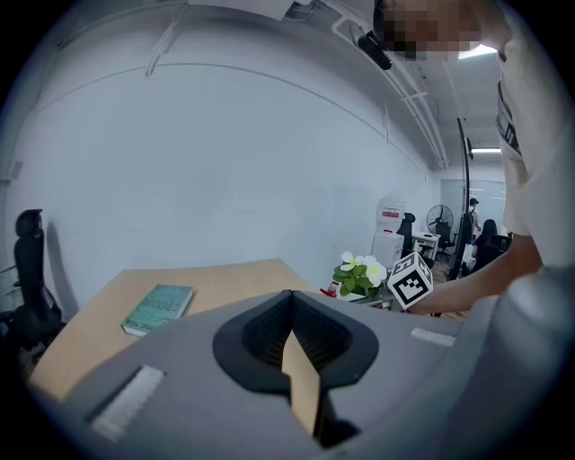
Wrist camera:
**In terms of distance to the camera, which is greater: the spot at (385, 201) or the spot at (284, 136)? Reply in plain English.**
The spot at (385, 201) is the more distant one.

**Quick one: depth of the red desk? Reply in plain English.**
This photo doesn't show any red desk.

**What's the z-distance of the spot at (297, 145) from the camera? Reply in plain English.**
0.876 meters, roughly.

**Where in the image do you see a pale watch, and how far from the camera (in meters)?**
The camera can't see the pale watch from here.

